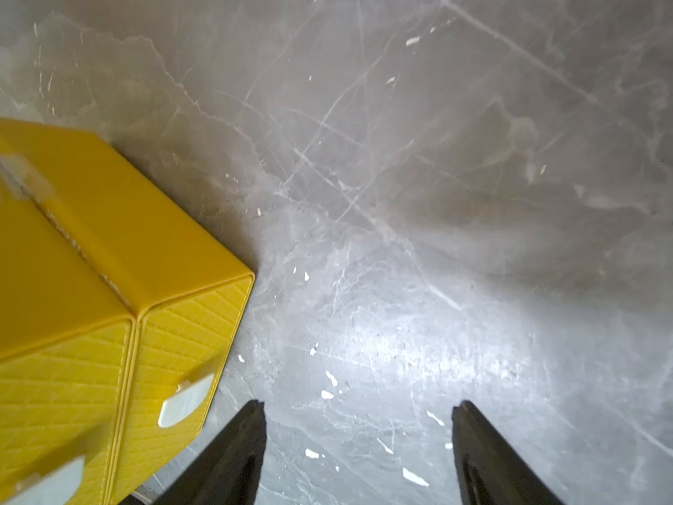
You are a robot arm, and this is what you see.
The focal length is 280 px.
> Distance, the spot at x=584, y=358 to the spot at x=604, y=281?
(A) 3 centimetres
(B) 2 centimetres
A
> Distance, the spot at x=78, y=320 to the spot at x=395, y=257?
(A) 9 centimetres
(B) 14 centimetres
B
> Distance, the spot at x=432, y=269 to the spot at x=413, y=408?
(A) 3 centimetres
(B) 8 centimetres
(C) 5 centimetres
B
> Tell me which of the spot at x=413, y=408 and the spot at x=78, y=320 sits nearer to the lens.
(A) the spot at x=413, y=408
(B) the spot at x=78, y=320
B
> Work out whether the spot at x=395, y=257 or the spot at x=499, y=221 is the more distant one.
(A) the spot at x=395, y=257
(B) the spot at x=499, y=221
A
